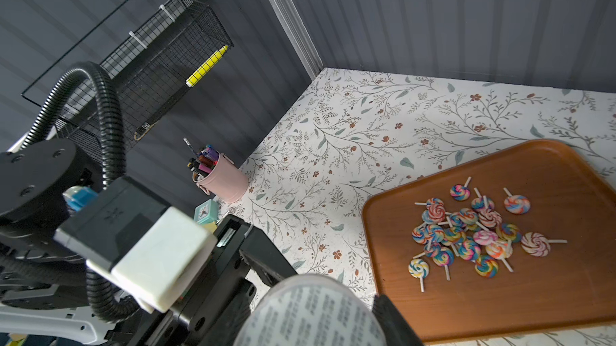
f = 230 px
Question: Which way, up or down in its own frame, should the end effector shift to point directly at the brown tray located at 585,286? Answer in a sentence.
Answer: In the gripper frame, the vertical direction toward the brown tray located at 585,286 is down.

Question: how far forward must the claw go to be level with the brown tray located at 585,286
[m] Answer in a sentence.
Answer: The brown tray located at 585,286 lies ahead of the gripper tips, along the gripper axis, by 0.113 metres.

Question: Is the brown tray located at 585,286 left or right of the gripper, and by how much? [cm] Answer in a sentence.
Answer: Seen from the wrist camera, the brown tray located at 585,286 is offset from the fingertips by 29.4 centimetres right.

